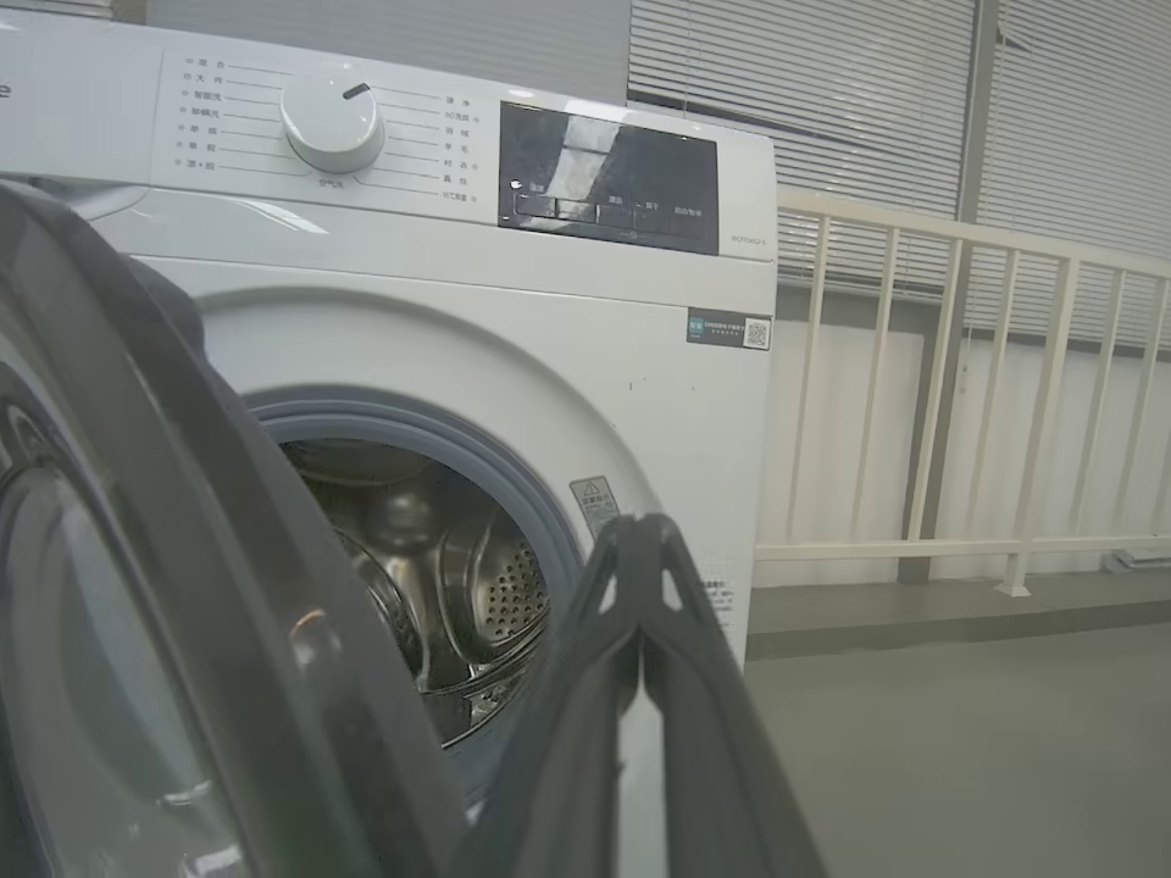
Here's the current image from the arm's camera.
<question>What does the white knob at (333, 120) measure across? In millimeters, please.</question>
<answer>The white knob at (333, 120) has a width of 49mm.</answer>
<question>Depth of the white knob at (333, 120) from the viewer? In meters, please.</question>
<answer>The depth of the white knob at (333, 120) is 0.323m.</answer>
